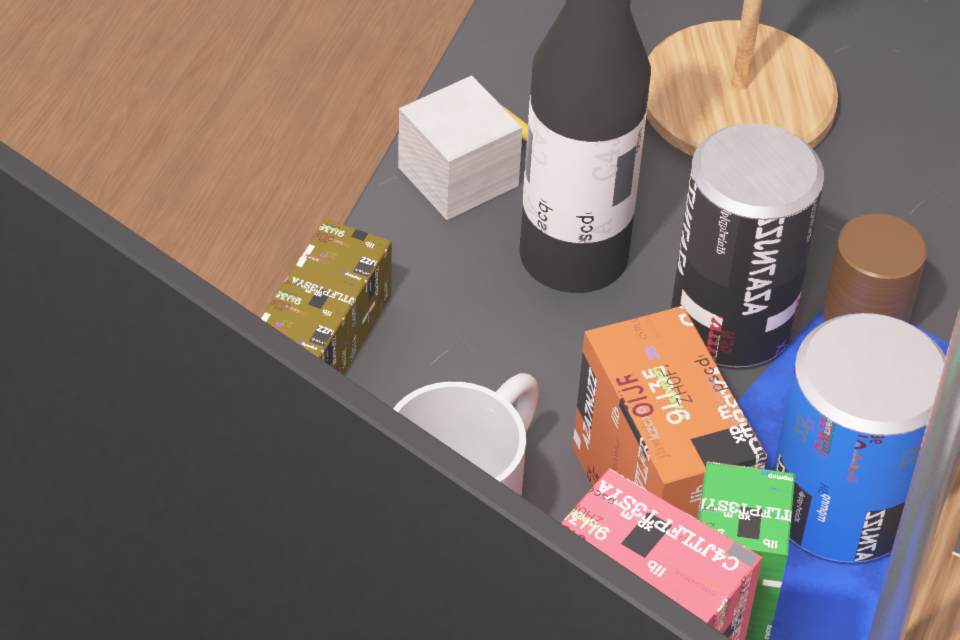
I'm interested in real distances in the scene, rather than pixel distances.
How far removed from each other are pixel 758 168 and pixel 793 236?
0.038 meters

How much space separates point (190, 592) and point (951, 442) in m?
0.357

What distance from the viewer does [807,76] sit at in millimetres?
1423

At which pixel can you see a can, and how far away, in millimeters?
[856,432], 1135 millimeters

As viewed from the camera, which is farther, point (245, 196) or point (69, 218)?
point (245, 196)

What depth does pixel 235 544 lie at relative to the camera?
0.758m

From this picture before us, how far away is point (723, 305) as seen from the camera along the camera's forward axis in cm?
125.6

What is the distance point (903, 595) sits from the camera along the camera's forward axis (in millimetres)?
1094

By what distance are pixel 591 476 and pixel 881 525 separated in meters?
0.147

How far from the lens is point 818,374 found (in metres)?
1.150

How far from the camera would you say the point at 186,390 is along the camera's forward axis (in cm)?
71.8

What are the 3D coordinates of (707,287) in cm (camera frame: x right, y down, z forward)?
(11.6, -1.7, 125.3)

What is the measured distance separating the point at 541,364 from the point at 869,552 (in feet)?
0.663

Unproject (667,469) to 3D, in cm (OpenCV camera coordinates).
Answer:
(8.6, 6.9, 113.3)

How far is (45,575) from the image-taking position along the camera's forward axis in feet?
2.891

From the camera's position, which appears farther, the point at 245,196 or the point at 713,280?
the point at 245,196

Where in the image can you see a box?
[658, 408]

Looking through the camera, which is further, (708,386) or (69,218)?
(708,386)

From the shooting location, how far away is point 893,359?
115.8 cm
